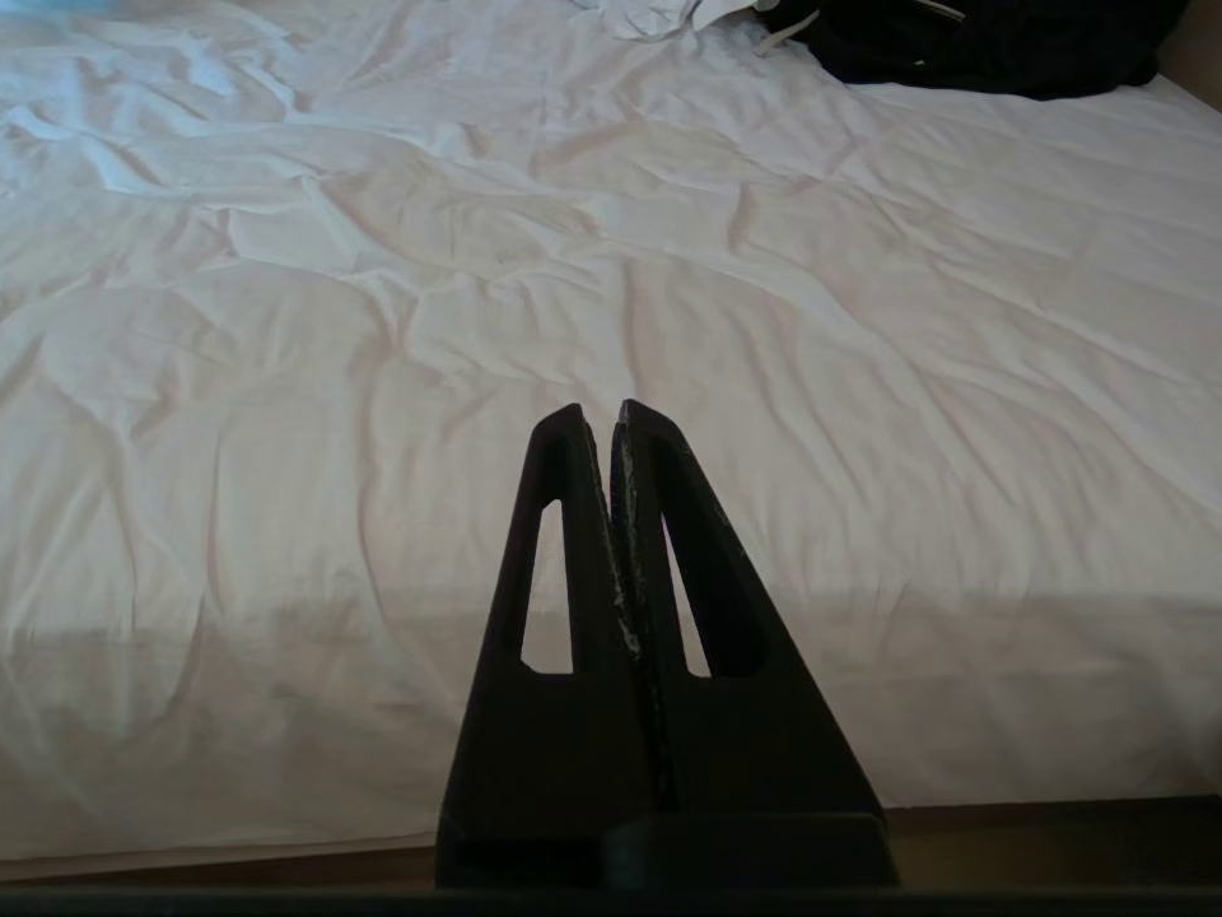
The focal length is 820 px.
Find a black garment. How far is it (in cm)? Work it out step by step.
Location: (1046, 49)
Edges: (811, 49), (1155, 49)
Size in the image = 1155 − 811 = 344 px
True size ≈ 37.6 cm
Distance = focal length × true size ÷ size in the image = 820 × 37.6 ÷ 344 = 89.6 cm
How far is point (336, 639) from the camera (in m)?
0.44
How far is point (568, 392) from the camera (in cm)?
51.7
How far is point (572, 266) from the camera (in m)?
0.63
